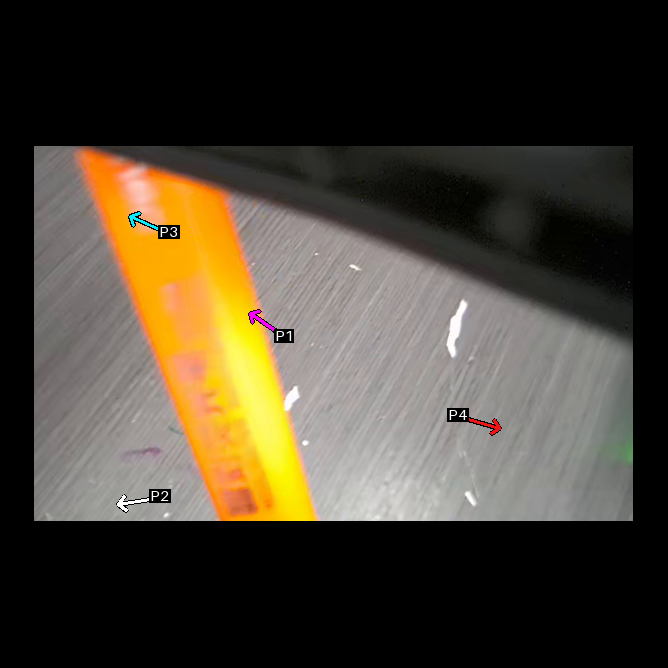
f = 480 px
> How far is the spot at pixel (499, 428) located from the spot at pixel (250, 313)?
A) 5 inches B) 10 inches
B
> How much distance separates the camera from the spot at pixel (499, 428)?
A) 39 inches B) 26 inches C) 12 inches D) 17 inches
C
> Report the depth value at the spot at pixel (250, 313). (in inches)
3 inches.
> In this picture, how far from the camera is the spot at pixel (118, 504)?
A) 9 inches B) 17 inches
A
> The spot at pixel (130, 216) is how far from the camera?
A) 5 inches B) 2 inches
B
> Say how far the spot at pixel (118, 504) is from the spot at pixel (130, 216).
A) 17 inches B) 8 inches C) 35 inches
B
